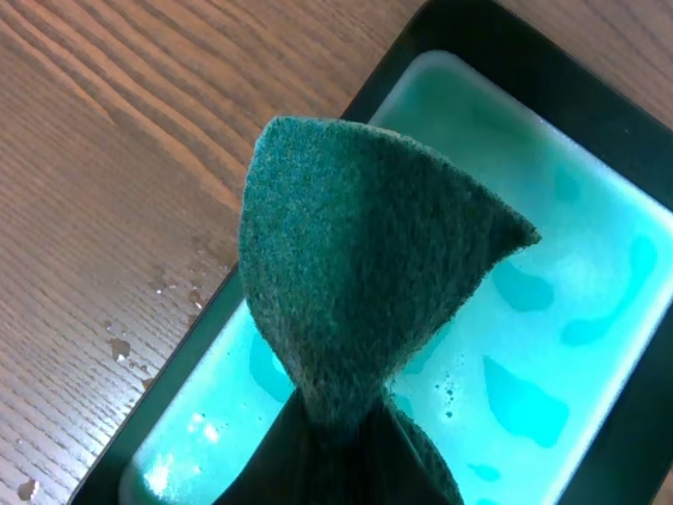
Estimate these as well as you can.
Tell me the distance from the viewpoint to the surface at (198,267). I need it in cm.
Close to 20.5 cm.
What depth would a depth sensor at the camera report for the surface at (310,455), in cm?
It's roughly 7.4 cm from the lens.
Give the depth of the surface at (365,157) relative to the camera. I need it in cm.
8.9 cm or so.
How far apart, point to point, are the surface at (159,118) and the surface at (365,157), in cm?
15.3 cm
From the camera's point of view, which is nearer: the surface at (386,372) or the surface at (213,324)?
The surface at (386,372) is nearer.
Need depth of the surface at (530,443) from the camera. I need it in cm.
I'd say 21.3 cm.
